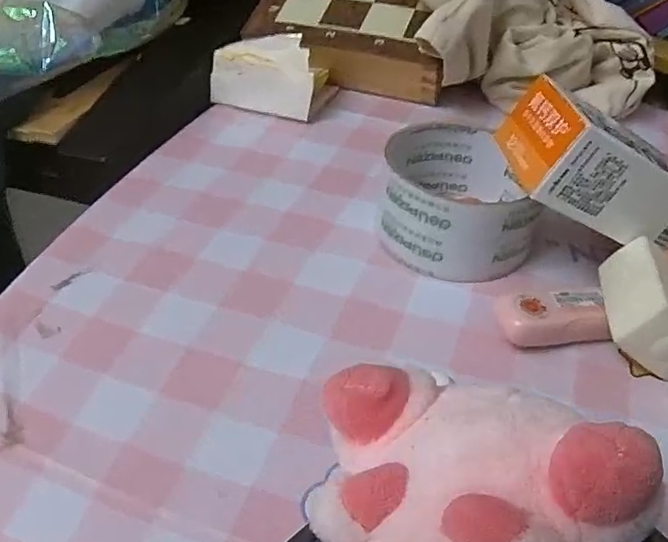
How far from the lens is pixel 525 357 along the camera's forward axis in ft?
0.880

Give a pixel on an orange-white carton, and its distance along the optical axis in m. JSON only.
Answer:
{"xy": [619, 184], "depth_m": 0.258}

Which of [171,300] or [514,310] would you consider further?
[171,300]

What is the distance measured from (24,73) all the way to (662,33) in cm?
53.4

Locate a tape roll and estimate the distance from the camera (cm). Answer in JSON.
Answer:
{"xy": [452, 201], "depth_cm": 28.3}

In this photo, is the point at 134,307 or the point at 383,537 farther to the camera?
the point at 134,307

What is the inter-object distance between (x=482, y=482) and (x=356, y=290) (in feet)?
0.611

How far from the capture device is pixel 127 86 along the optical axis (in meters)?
0.422

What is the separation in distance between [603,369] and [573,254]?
0.084 meters

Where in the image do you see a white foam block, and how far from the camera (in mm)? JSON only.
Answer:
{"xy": [656, 309], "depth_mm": 240}

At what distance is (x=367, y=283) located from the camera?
30.2 cm

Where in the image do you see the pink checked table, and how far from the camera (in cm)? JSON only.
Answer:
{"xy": [125, 335], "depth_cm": 27.3}

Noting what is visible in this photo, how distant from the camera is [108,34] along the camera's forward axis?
1.373 feet

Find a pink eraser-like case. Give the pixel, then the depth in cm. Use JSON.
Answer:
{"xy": [550, 316], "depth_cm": 26.2}

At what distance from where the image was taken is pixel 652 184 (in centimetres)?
26.0

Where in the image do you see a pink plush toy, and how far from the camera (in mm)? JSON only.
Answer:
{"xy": [479, 512], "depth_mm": 110}

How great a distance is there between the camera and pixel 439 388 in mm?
140

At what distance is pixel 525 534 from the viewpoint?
105 millimetres

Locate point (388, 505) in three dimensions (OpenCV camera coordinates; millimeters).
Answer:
(10, 44, 120)

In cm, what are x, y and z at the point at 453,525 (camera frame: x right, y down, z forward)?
(2.0, 4.5, 11.0)

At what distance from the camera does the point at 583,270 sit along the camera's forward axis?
12.60 inches
